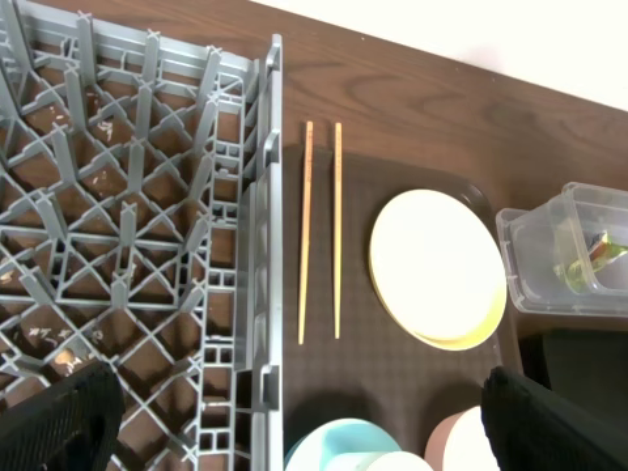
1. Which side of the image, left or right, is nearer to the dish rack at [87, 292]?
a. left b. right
a
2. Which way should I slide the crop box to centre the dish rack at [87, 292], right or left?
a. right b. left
b
